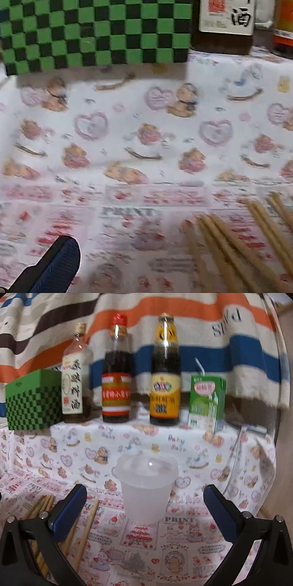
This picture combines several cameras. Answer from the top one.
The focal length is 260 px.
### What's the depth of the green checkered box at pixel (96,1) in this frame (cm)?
~19.1 centimetres

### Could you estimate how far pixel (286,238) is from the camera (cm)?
~21.2 centimetres

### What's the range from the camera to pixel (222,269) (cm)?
~19.2 centimetres

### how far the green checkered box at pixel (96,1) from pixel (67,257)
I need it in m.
~0.189 metres

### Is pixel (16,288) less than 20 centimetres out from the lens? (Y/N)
Y

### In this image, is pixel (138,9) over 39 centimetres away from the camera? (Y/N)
N

